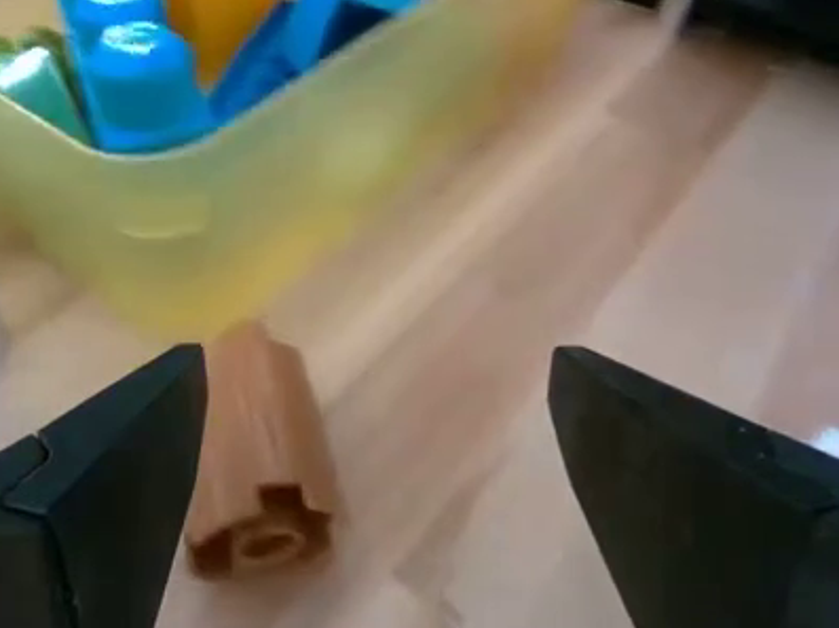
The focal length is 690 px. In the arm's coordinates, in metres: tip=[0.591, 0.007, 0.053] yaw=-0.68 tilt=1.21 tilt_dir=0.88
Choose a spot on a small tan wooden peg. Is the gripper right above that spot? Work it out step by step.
Small tan wooden peg: at (260, 455)
Going straight down, the gripper lands at: (362, 541)
Offset right in the image ≈ -0.021 m
Offset up in the image ≈ 0.002 m
Image right, in the arm's axes = (cos(yaw), sin(yaw)) = (cos(-0.68), sin(-0.68)) = (0.778, -0.629)
Image up, in the arm's axes = (-sin(yaw), cos(yaw)) = (0.629, 0.778)
Move = offset right · image right + offset up · image up = -0.021 · (0.778, -0.629) + 0.002 · (0.629, 0.778) = (-0.015, 0.015) m
Goal = tip + move = (0.591, 0.007) + (-0.015, 0.015) = (0.576, 0.022) m
Length of the move = √((-0.015)² + 0.015²) = 0.021 m
Lined up (within 0.02 m)? 0.021 ≥ 0.02, so no
